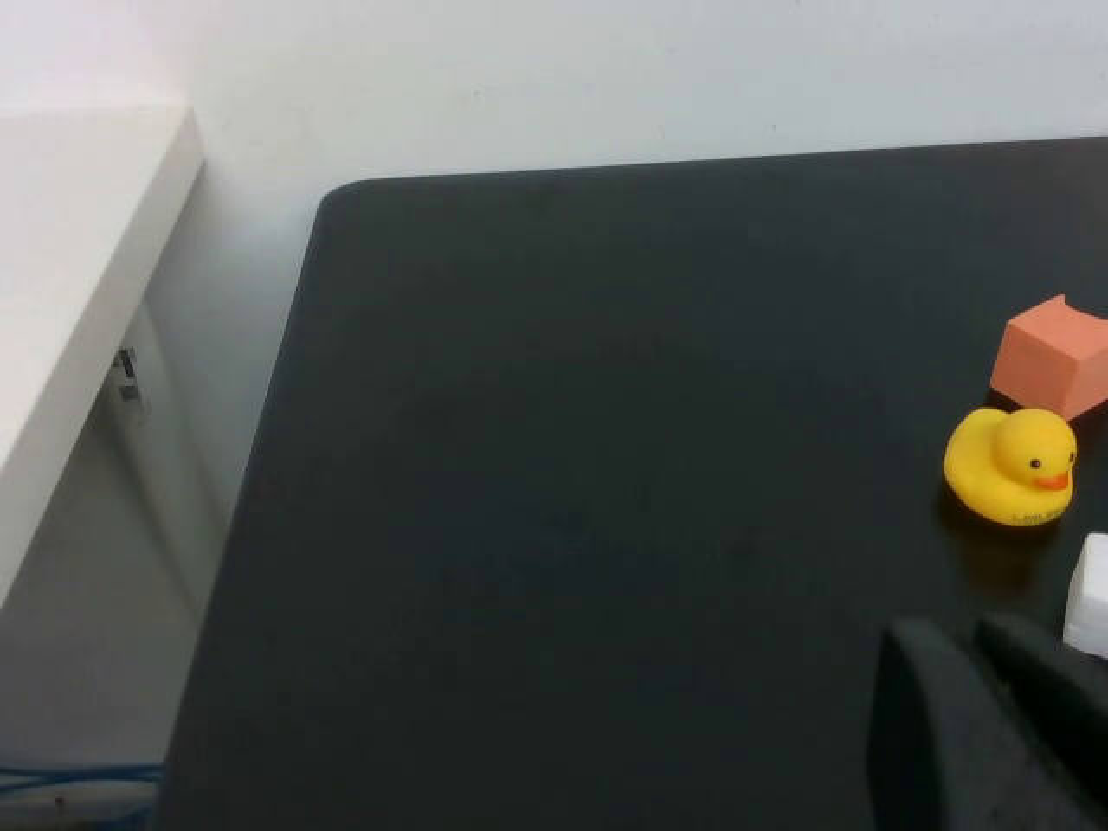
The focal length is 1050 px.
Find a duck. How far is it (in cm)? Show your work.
Pixel: (1013, 470)
Edge pixels: (1007, 525), (1011, 413)
Span in the image = √((1011 - 1007)² + (525 - 413)²) = 112 px
Real span ≈ 4.6 cm
Distance = focal length · real span / span in the image = 1050 · 4.6 / 112 = 43.1 cm
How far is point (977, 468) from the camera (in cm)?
42.6
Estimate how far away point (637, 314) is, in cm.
54.3
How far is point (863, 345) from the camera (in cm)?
51.7
